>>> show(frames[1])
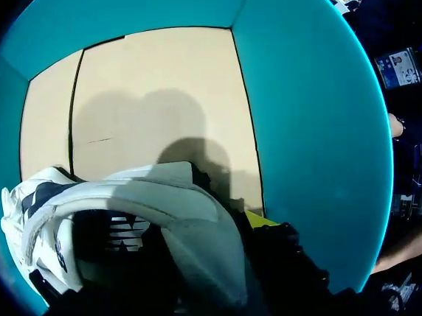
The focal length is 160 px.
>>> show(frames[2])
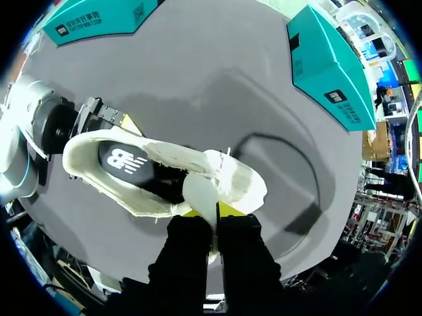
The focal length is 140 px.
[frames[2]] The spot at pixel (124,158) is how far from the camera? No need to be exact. 0.17 meters
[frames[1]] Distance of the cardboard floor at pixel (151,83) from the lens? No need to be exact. 0.14 meters
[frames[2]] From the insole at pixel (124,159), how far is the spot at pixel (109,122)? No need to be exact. 0.07 meters
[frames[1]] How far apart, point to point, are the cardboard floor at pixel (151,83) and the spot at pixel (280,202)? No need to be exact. 0.18 meters
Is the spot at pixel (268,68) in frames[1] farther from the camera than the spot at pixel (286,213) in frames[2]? no
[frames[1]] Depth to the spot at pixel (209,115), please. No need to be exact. 0.16 meters
